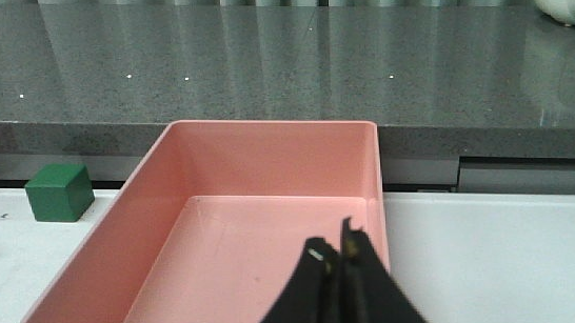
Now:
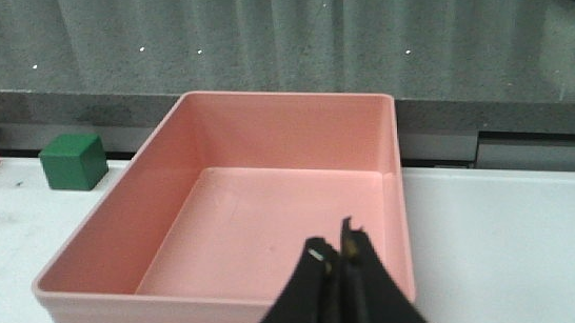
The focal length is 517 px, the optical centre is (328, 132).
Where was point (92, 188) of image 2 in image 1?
[77, 219]
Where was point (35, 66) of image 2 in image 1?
[21, 96]
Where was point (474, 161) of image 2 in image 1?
[456, 185]
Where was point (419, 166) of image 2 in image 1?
[402, 191]
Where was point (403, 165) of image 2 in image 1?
[386, 190]
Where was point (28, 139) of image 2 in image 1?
[14, 169]
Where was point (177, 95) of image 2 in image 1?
[164, 124]
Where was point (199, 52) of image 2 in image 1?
[186, 78]
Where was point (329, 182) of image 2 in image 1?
[314, 208]
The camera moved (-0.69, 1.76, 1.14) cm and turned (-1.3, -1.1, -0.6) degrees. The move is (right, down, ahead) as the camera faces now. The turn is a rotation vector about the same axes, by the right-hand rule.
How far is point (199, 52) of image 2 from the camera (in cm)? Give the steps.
Match in image 1: (186, 78)
Lens distortion: small
Corrected for the turn = (186, 78) rotated by (1.3, 1.1, 0.6) degrees = (197, 65)
Disparity in y = 65 - 52 = 13 px
Pixels from centre = 65 - 132 = -67 px
Depth = (focal length * move down - pixels from centre * move ahead) / disparity = (517 * 1.76 - (-67) * 1.14) / 13 = (909.92 - (-76.38)) / 13 = 986.3 / 13 = 75.9 cm
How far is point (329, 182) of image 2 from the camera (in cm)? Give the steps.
Match in image 1: (314, 208)
Lens distortion: small
Corrected for the turn = (314, 208) rotated by (1.3, 1.1, 0.6) degrees = (323, 196)
Disparity in y = 196 - 182 = 14 px
Pixels from centre = 196 - 132 = 64 px
Depth = (focal length * move down - pixels from centre * move ahead) / disparity = (517 * 1.76 - 64 * 1.14) / 14 = (909.92 - 72.96) / 14 = 836.96 / 14 = 59.8 cm
